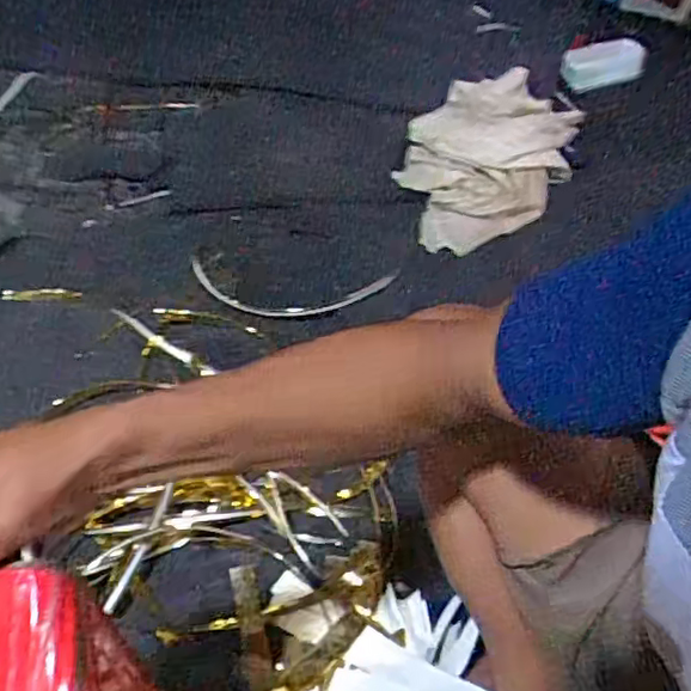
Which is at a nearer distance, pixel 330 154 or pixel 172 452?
pixel 172 452

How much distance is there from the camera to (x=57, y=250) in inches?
45.74

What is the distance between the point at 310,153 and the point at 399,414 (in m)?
0.89

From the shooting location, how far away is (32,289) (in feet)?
3.58

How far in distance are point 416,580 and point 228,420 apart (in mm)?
498

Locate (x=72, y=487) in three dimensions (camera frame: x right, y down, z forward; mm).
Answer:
(-132, 68, 338)

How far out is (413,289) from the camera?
1.05 meters

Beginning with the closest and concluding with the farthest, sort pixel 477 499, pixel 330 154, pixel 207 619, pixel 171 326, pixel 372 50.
pixel 477 499
pixel 207 619
pixel 171 326
pixel 372 50
pixel 330 154

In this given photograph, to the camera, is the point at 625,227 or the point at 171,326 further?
the point at 625,227

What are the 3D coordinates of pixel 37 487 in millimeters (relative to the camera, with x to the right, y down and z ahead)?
(-143, 66, 325)

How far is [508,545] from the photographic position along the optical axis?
0.53 m

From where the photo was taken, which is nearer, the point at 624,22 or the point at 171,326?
the point at 171,326

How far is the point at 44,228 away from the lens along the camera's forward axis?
3.895 feet

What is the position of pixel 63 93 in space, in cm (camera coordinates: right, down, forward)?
(-57.7, -51.6, 143.8)

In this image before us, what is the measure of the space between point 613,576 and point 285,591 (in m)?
0.41

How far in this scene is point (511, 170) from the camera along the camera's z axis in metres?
1.05

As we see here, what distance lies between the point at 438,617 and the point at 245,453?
416 millimetres

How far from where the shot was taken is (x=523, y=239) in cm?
107.8

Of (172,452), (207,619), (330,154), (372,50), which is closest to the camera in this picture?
(172,452)

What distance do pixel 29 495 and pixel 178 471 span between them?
0.08 meters

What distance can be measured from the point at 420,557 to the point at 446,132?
65.4cm

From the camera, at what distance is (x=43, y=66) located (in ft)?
4.88

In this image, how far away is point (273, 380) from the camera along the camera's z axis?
0.39 m
